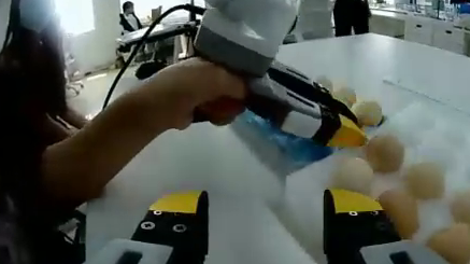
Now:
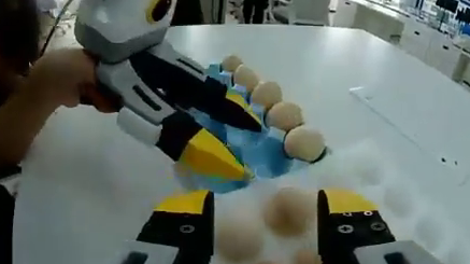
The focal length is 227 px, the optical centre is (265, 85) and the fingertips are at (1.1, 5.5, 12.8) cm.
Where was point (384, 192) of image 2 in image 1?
[441, 132]
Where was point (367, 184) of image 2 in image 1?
[424, 130]
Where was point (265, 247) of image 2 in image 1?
[377, 185]
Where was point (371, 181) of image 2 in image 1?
[427, 127]
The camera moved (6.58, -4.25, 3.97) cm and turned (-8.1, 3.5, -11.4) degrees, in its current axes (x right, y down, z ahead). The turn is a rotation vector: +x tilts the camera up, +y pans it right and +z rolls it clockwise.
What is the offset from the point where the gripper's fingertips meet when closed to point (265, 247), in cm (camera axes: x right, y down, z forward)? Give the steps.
In image 1: (377, 185)
Lens distortion: too large to triangulate
Estimated depth ≈ 13.3 cm
Right of the camera ≈ 0.0 cm
Down from the camera ≈ 11.6 cm
From the fingertips = (right, down, depth) − fingertips = (0.0, 11.6, 13.3) − (1.1, 5.5, 12.8) = (-1.1, 6.1, 0.5) cm
Between the fingers? no
